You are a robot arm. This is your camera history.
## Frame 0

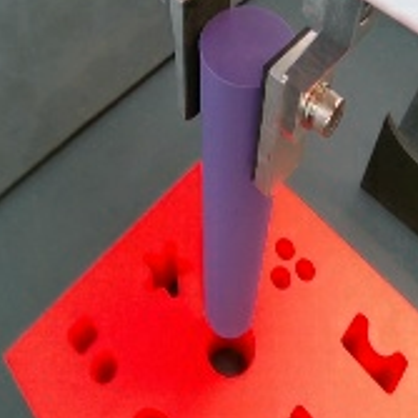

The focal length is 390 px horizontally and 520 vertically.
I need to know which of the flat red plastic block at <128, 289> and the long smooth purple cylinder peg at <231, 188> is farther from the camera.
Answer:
the flat red plastic block
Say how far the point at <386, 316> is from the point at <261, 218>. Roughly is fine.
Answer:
0.16 metres
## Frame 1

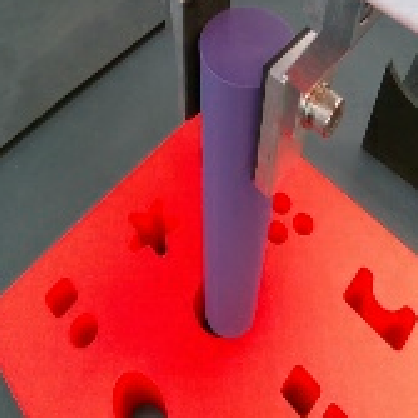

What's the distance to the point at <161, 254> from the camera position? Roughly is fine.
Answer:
0.32 metres
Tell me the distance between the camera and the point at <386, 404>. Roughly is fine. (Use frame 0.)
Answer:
0.25 metres
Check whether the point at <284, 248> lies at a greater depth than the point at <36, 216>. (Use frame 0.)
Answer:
no
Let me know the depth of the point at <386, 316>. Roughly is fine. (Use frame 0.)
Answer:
0.28 metres
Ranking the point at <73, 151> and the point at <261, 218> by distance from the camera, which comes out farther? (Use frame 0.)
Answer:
the point at <73, 151>
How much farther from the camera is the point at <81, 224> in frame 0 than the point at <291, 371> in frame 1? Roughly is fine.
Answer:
0.15 metres
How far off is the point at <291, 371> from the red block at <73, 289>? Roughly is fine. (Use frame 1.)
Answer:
0.15 metres
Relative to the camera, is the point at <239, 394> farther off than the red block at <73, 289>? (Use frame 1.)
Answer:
no
